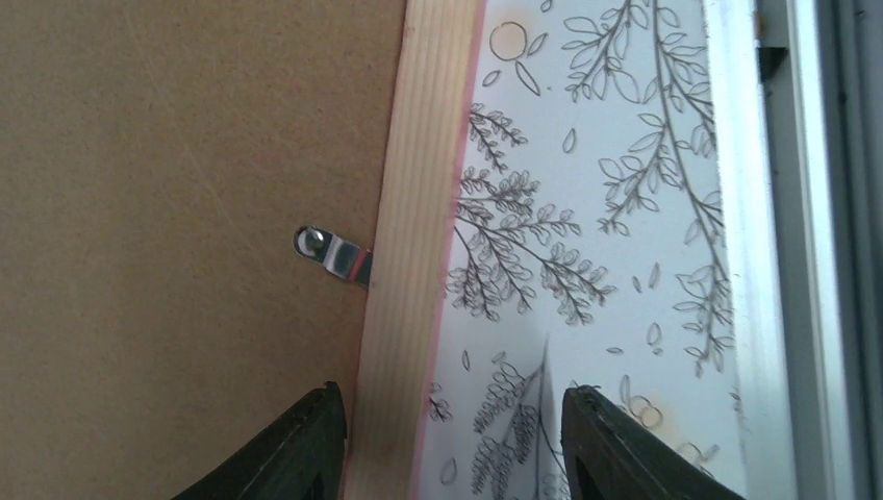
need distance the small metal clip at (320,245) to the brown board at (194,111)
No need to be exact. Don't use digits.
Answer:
Two inches
